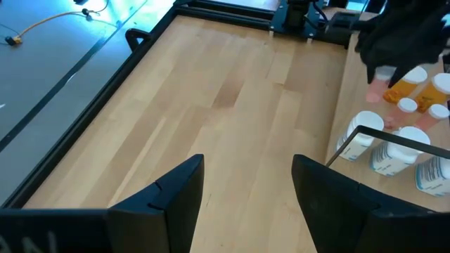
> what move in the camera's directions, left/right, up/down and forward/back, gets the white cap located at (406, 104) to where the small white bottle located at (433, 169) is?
0.005 metres right, 0.099 metres down, 0.043 metres back.
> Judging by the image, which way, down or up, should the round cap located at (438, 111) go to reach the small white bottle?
Down.
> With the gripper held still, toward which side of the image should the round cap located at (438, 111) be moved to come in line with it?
Left.
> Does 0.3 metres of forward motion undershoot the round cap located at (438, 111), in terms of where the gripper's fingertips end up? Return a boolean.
False
